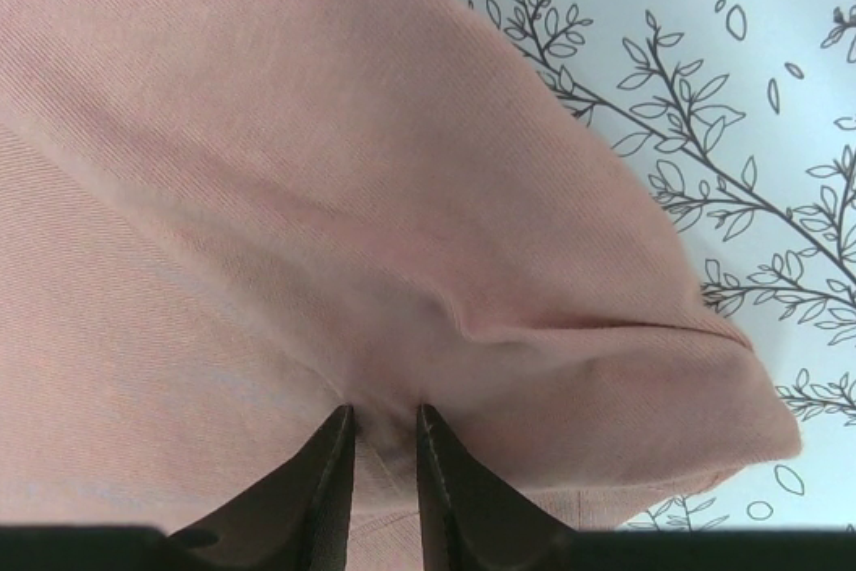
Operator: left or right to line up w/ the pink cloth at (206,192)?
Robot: left
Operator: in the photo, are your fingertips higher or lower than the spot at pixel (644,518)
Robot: higher
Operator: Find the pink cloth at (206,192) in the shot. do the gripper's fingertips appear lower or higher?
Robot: lower
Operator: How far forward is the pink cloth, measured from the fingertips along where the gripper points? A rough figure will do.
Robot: 24 mm
